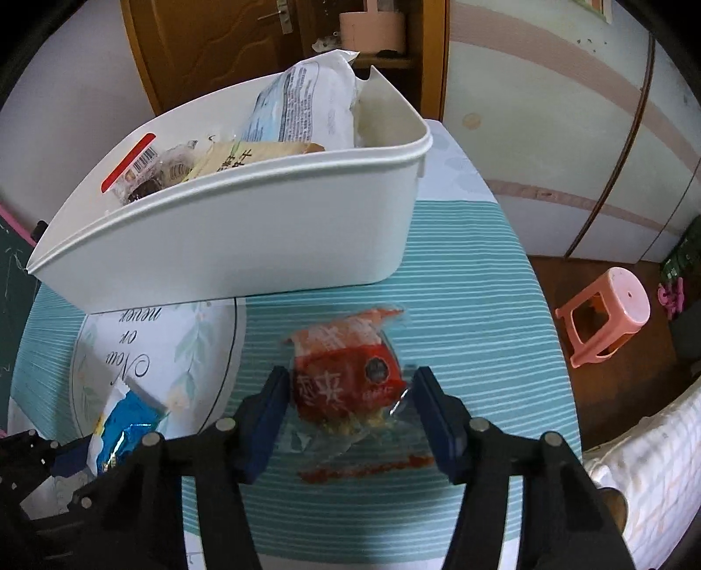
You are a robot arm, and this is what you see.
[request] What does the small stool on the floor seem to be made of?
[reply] Plastic
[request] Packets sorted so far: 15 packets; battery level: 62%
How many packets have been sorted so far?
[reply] 15 packets
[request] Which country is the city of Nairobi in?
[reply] Kenya
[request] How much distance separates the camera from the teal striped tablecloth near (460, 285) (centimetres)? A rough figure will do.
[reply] 15 centimetres
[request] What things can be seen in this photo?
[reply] There is a white bin holding packets, a red packet and a blue packet near a black gripper, a striped tablecloth, a pink stool and a wooden door.
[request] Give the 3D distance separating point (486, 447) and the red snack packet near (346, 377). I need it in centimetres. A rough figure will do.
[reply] 6 centimetres
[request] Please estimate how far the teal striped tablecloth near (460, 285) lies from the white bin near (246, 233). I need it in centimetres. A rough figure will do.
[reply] 12 centimetres
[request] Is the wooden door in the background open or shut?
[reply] It looks shut
